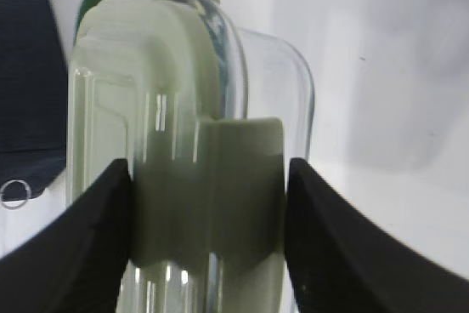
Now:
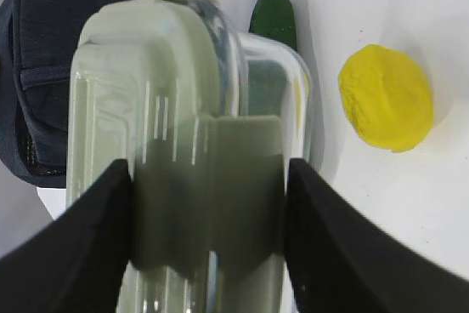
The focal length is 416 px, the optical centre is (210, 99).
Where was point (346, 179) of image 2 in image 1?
hidden
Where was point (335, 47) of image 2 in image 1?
hidden
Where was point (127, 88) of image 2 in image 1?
moved
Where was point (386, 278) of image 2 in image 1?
on the gripper
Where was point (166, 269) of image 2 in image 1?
moved
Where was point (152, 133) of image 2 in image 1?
moved
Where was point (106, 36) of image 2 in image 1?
moved
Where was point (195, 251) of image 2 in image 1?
moved
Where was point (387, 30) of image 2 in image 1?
hidden
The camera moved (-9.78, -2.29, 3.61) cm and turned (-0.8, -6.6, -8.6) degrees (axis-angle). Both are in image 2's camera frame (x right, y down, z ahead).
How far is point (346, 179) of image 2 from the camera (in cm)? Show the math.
Match in image 1: hidden, so can't triangulate
Depth by eye ≈ 30.6 cm
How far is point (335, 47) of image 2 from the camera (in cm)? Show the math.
Match in image 1: hidden, so can't triangulate
Depth by eye ≈ 32.8 cm
